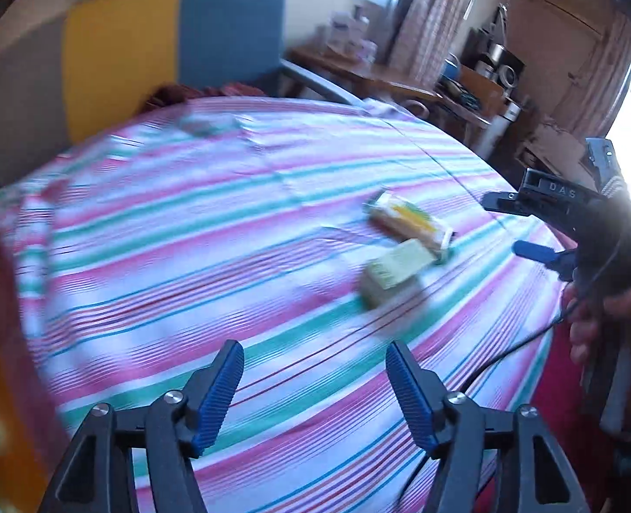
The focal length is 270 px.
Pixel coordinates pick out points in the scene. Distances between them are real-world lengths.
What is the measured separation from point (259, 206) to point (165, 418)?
0.235 m

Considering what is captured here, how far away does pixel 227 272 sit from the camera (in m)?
0.212

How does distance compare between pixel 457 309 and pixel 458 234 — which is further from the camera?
pixel 458 234

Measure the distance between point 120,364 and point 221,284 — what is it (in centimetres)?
10.3

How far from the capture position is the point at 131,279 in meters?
0.184

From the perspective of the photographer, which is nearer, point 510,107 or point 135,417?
point 135,417

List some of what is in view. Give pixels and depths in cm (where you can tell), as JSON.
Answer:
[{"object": "packet", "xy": [410, 223], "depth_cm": 28.0}, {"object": "box", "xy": [392, 275], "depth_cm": 20.8}, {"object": "gold tray", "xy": [2, 404]}]

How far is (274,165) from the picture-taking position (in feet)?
1.068

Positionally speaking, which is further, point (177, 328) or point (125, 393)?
point (177, 328)

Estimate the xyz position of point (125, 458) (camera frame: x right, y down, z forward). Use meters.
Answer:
(-0.060, 0.062, 0.050)

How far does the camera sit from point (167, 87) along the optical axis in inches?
18.08

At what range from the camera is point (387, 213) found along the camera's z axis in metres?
0.286

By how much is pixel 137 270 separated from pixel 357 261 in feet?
0.656

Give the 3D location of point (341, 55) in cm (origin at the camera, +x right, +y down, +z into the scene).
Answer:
(11.2, -88.4, 93.2)

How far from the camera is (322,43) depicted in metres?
0.930

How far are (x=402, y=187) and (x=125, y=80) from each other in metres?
0.833

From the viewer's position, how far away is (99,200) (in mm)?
226

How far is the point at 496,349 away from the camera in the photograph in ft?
0.709
